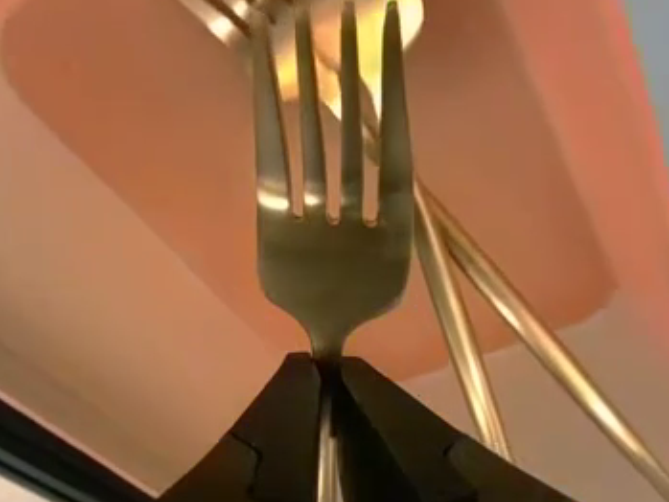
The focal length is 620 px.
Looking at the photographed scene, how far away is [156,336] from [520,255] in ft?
0.390

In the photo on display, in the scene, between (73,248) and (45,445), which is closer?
(73,248)

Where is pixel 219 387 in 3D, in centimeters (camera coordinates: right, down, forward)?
(-4.3, 5.1, 22.7)

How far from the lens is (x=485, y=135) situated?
15.8 centimetres

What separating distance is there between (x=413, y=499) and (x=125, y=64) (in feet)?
0.393

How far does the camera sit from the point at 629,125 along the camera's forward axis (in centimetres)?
15.7

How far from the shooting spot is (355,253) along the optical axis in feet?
0.340

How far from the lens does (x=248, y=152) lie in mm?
160

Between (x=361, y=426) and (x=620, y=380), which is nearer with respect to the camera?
(x=361, y=426)

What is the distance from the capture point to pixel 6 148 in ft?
0.513

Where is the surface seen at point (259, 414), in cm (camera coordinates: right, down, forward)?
(-1.0, 2.1, 7.8)

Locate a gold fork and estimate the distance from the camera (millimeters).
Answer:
(334, 271), 103 millimeters

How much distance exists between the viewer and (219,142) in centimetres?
15.8

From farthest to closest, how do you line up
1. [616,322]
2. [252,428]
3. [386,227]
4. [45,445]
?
[45,445]
[616,322]
[386,227]
[252,428]

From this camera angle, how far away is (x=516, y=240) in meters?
0.180

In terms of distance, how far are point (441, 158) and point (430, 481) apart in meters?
0.110

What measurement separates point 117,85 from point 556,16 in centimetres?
10.0

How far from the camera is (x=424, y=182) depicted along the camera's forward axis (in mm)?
167
